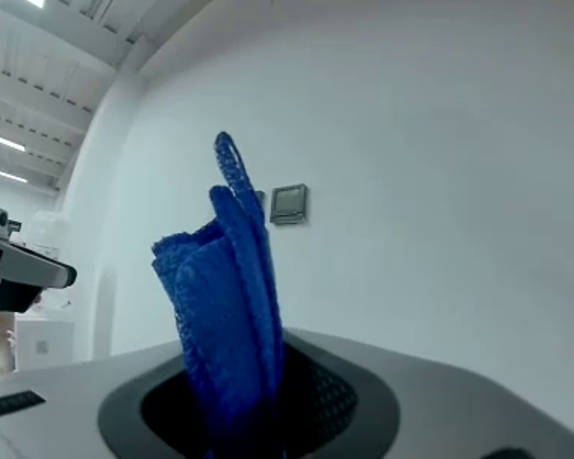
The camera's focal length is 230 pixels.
<question>Is the point at (55, 302) less than 200 centimeters out from the lens? Yes or no?</question>
<answer>Yes.</answer>
<question>Locate the bunched blue cloth and estimate the distance from the camera (cm). If something is missing from the image, reply 'can't see it'.</question>
<answer>(227, 290), 7.7 centimeters</answer>
<question>Need the closer of the point at (414, 217) and the point at (433, 337) to the camera.</question>
<answer>The point at (433, 337) is the nearer one.</answer>
